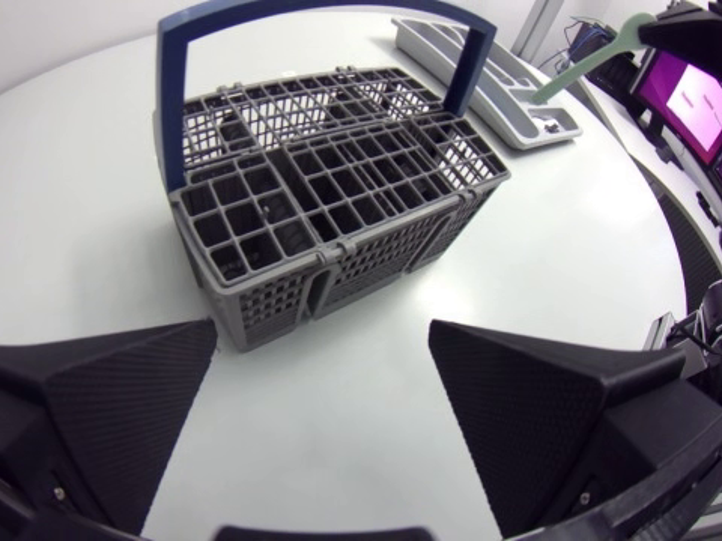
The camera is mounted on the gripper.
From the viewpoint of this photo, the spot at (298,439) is 8.7 in away.
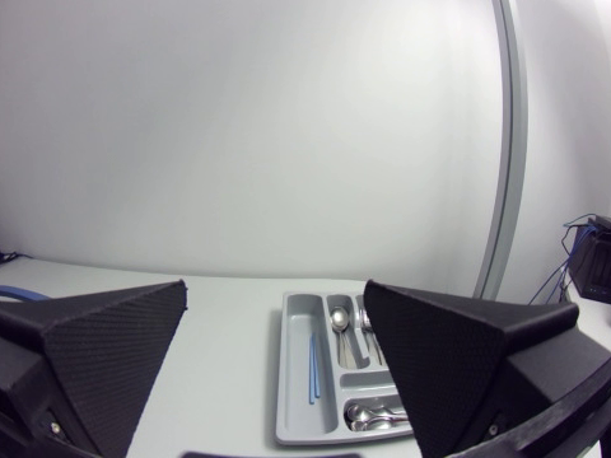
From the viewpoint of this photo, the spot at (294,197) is 30.0 in away.
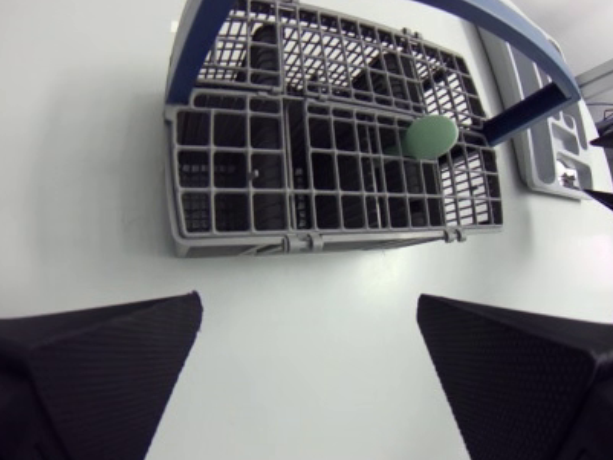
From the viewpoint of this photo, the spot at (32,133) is 8.3 in away.
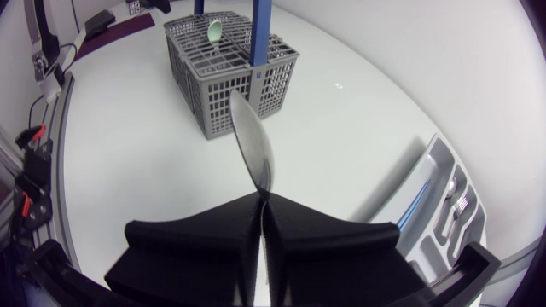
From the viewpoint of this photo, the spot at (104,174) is 8.8 in away.
